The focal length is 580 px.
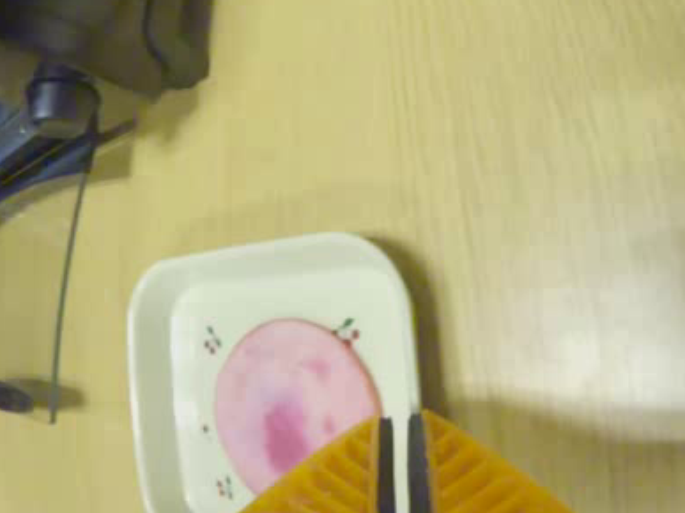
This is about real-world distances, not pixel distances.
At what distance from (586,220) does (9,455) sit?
0.487m

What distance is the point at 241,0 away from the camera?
0.909 ft

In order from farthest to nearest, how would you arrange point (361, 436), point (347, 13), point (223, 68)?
point (223, 68) → point (347, 13) → point (361, 436)

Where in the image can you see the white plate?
(176, 331)

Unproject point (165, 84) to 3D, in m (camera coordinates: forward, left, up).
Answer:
(0.273, 0.093, 0.098)

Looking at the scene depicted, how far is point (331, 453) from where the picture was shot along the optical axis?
0.133 meters

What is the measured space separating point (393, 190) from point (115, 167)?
19.9cm

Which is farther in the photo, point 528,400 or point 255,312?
point 255,312

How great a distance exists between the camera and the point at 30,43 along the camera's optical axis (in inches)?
7.91

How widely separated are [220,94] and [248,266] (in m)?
0.108

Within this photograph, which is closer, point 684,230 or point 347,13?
point 684,230

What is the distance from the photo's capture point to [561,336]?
166mm

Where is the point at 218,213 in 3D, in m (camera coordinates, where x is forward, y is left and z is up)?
(0.262, 0.058, 0.022)

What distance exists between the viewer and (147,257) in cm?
29.4

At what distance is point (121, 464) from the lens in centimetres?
29.6

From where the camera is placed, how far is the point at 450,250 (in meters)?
0.192

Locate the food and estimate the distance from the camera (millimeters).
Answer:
(291, 393), 216 millimeters

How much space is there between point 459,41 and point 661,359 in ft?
0.478

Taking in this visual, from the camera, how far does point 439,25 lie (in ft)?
0.665
